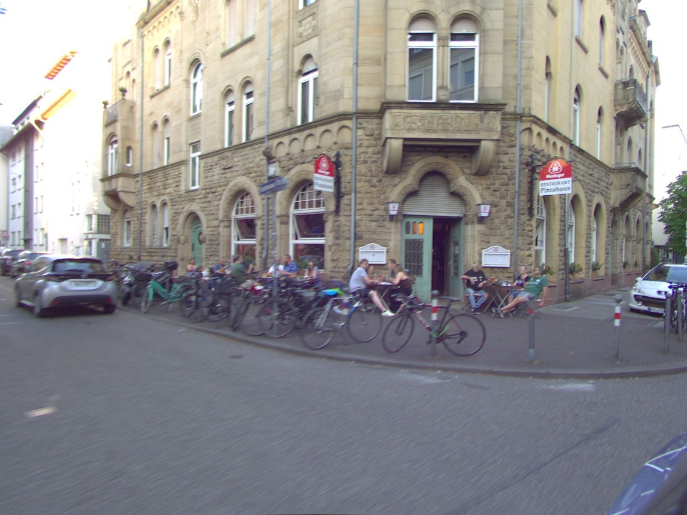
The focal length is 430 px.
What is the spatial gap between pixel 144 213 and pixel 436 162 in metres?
15.9

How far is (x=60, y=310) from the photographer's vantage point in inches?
425

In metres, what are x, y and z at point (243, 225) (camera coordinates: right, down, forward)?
(-4.03, -1.23, 16.84)

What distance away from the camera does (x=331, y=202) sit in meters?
12.5

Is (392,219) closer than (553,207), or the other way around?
(392,219)

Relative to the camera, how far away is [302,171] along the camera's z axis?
13335 millimetres

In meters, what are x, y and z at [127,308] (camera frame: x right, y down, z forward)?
(-5.99, 1.36, 11.47)

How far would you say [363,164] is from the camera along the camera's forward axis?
12042mm

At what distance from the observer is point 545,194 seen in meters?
14.4

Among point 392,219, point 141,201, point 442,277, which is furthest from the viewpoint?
point 141,201

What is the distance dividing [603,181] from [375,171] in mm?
11633

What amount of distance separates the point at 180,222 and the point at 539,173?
47.2 feet

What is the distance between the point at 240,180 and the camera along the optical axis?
1563 cm

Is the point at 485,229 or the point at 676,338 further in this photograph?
the point at 485,229

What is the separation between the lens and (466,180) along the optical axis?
1208 cm

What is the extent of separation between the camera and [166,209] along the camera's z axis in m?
20.1

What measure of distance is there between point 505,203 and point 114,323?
1043 centimetres

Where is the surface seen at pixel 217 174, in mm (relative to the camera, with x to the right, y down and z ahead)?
(-5055, -3194, 16732)

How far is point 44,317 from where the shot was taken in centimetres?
957

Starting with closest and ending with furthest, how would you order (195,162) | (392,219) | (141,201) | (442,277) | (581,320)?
(581,320), (392,219), (442,277), (195,162), (141,201)

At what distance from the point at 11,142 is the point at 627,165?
51593 mm

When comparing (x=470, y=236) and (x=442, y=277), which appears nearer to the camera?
(x=470, y=236)

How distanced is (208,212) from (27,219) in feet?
108
